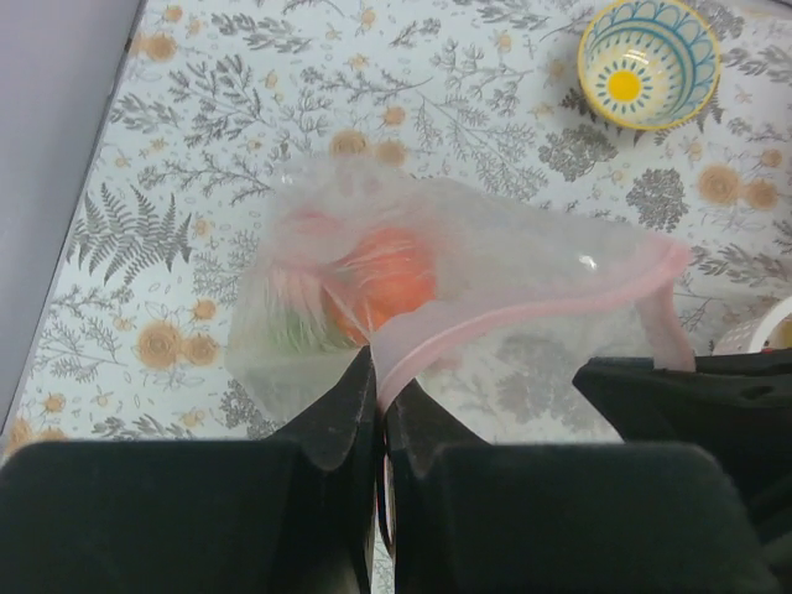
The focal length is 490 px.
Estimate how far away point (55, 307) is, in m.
0.479
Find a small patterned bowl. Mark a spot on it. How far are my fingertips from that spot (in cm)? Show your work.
Where the fingertips would meet: pixel (381, 360), depth ≈ 14.9 cm
Small patterned bowl: pixel (647, 62), depth ≈ 45.6 cm
Ahead = object depth − fingertip depth = 45.6 − 14.9 = 30.7 cm
Right of the fingertips ≈ 25.0 cm
Down from the fingertips ≈ -24.5 cm
Straight-line distance = √(ahead² + right² + down²) = √(30.7² + 25.0² + (-24.5)²) = 46.6 cm
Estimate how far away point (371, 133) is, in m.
0.478
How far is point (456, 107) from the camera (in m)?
0.476
